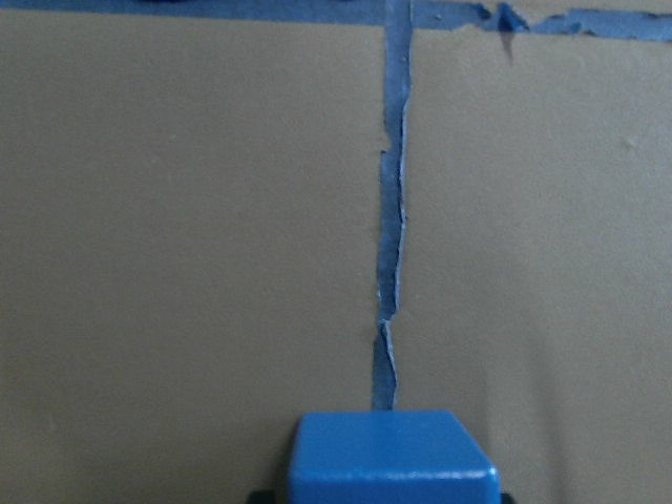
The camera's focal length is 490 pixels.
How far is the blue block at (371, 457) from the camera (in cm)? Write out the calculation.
Real size ≈ 4.8 cm
Endpoints: (293, 457), (486, 457)
Apparent size = 486 - 293 = 193 px
Distance from the camera = focal length × real size / apparent size = 490 × 4.8 / 193 = 12.2 cm
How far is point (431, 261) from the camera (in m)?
0.16
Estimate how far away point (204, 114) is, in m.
0.16
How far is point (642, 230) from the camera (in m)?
0.16
